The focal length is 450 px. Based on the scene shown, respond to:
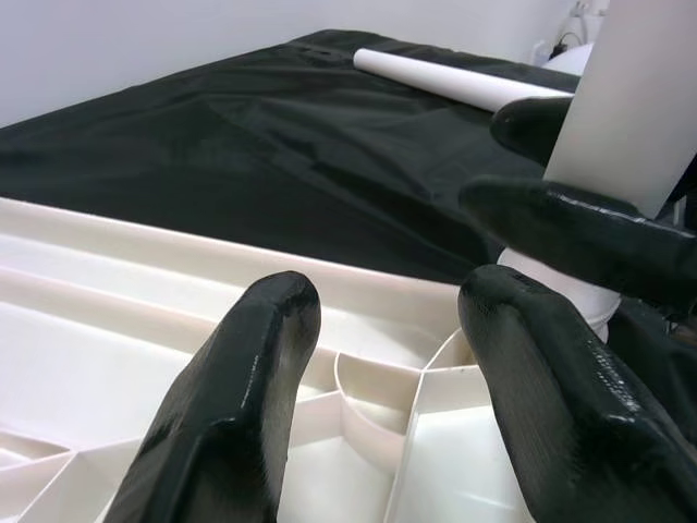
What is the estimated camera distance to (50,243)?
0.309m

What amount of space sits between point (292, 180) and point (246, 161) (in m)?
0.060

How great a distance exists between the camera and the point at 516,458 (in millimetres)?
72

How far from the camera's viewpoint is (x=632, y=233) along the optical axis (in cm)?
10.8

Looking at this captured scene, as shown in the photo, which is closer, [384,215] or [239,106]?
[384,215]

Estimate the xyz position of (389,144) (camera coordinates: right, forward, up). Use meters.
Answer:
(0.043, 0.443, 0.117)

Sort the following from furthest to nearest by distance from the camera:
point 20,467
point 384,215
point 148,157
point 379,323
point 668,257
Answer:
point 148,157
point 384,215
point 379,323
point 20,467
point 668,257

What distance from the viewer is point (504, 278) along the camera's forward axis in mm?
86

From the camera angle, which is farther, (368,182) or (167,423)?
(368,182)

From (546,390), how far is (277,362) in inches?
1.55

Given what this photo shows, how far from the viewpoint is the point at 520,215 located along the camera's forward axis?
4.83 inches

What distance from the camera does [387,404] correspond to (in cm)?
19.4

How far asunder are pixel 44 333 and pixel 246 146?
0.262 meters

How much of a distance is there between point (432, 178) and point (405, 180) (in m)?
0.025

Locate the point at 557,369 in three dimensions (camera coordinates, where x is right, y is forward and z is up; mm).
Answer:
(30, 62, -15)

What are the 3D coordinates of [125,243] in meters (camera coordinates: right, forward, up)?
(-0.142, 0.288, 0.012)

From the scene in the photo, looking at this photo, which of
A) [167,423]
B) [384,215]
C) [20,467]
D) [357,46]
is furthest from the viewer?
[357,46]

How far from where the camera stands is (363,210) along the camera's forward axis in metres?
0.344

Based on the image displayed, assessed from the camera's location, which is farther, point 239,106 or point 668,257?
point 239,106

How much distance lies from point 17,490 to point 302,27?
2.635 feet

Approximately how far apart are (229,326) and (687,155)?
12.0 centimetres

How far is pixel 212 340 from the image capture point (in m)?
0.070

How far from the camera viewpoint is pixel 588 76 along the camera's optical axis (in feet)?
0.404
